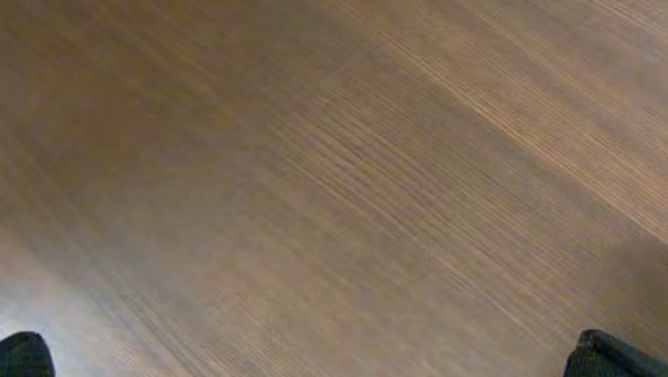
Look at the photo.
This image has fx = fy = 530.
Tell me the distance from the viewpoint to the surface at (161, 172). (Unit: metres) approximately 0.391m
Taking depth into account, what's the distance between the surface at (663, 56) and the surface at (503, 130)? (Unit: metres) approximately 0.123m
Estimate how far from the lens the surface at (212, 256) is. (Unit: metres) approximately 0.382m
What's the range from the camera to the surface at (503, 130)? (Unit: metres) approximately 0.375m
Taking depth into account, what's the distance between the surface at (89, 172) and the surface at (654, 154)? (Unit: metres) approximately 0.405m
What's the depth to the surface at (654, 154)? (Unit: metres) approximately 0.365m
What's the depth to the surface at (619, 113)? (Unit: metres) approximately 0.370m
